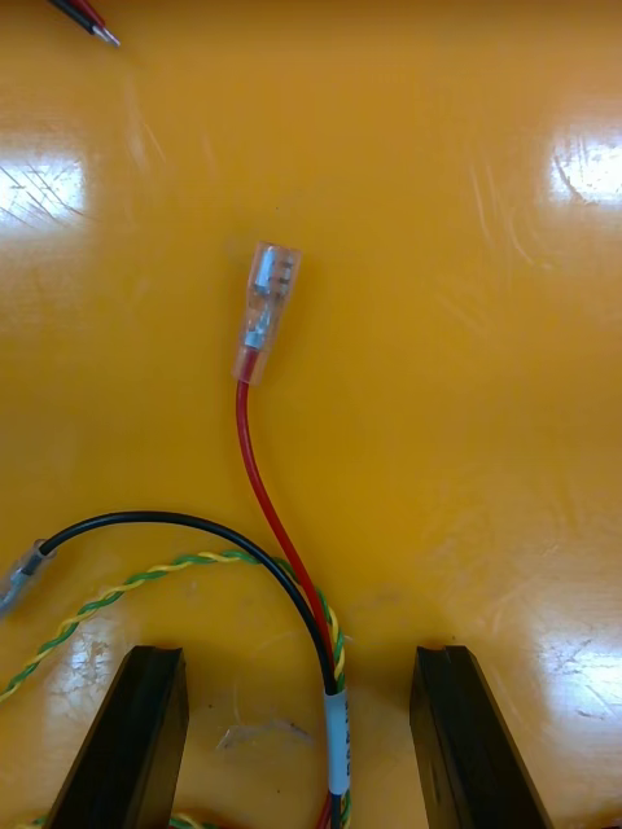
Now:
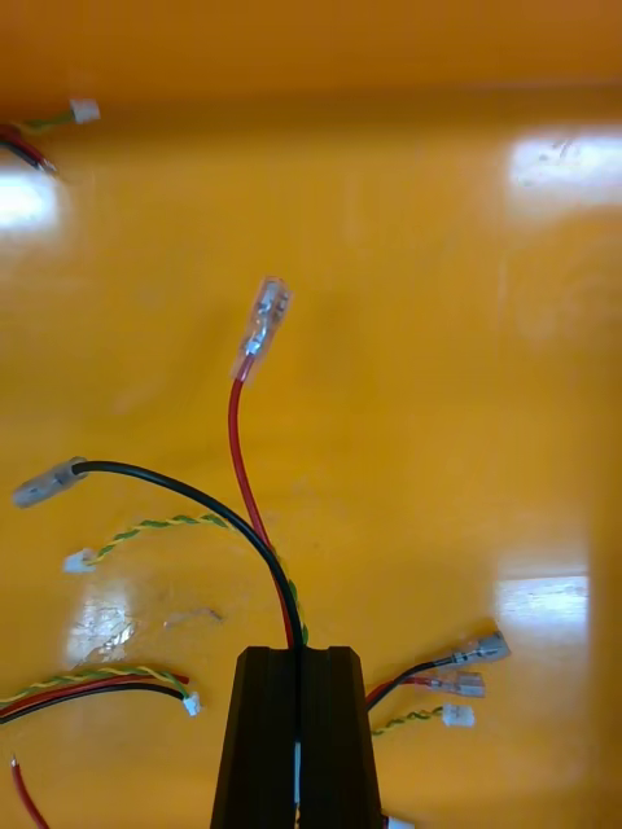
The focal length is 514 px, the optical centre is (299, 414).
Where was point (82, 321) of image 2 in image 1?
[138, 277]
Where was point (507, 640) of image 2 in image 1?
out of view
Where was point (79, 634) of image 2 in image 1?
hidden
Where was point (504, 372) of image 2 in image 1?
out of view
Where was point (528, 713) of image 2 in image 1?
out of view
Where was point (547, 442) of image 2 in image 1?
out of view
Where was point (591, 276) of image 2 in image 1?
out of view
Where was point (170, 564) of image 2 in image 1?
[237, 652]
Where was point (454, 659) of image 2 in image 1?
out of view
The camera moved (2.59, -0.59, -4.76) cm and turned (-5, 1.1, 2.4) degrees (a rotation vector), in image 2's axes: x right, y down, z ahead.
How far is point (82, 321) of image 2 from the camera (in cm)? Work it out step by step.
In image 1: (138, 277)
Lens distortion: small
With the camera's turn undone = (138, 277) rotated by (5, -1.1, -2.4) degrees = (116, 234)
Parallax in y = 234 - 321 = -87 px
Pixels from centre = 234 - 414 = -180 px
Depth = (focal length × move down - pixels from centre × move ahead) / parallax = (514 × (-0.59) - (-180) × (-4.76)) / (-87) = (-303.26 - 856.8) / (-87) = -1160.06 / (-87) = 13.3 cm
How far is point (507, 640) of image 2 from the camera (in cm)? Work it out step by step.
In image 1: out of view, so can't triangulate
Depth by eye ≈ 16.4 cm
